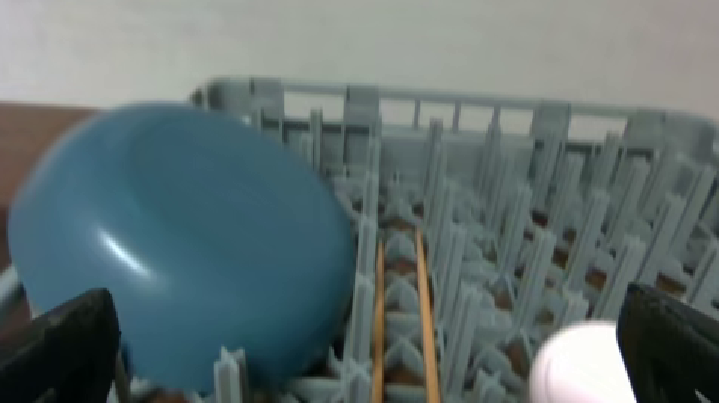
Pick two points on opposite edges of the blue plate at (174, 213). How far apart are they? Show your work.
True size ≈ 17.9 cm
Edge pixels: (50, 152), (330, 342)
Size in pixels = √((330 - 50)² + (342 - 152)²) = 338 px
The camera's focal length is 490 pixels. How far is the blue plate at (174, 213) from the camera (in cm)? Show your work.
Depth = focal length × true size / size in pixels = 490 × 17.9 / 338 = 25.9 cm
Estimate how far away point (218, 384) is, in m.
0.19
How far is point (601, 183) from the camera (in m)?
0.45
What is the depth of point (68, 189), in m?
0.23
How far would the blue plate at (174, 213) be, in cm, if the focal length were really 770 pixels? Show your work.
Depth = focal length × true size / size in pixels = 770 × 17.9 / 338 = 40.8 cm
